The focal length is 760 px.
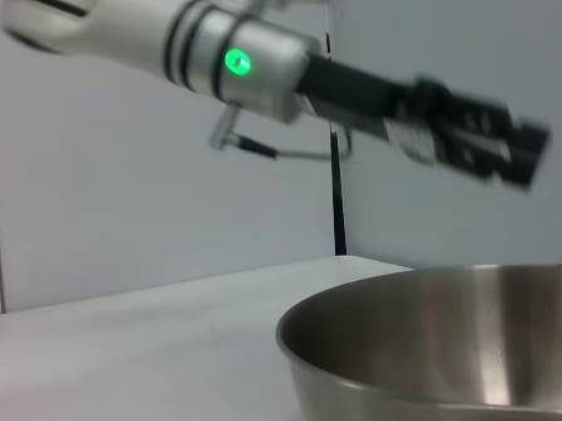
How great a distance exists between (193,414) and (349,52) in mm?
553

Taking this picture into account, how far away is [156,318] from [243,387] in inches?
8.39

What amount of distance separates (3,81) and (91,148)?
0.346 feet

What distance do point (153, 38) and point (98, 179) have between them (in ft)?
1.172

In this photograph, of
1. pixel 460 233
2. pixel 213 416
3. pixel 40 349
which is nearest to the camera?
pixel 213 416

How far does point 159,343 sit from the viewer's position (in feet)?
2.173

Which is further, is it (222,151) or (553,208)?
(222,151)

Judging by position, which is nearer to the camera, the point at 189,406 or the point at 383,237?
the point at 189,406

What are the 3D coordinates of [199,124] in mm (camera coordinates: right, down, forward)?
(-91, -97, 862)

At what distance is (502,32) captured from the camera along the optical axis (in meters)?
0.728

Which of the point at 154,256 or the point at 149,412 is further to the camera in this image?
the point at 154,256

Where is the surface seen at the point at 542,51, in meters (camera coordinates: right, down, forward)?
(0.241, -0.147, 0.691)

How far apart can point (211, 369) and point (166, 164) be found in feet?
1.044

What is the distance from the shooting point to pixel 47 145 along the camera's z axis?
77.9 cm

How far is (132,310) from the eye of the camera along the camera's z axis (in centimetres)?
77.0

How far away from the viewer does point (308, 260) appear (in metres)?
0.950

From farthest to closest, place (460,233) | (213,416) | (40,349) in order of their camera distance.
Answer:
(460,233), (40,349), (213,416)

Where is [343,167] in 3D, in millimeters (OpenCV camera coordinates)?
(81, -56, 980)

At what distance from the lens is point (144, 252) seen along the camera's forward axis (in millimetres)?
846

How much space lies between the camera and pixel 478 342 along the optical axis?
1.376 ft

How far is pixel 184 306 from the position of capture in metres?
0.769

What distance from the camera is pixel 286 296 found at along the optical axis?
0.784 meters

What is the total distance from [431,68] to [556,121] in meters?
0.172
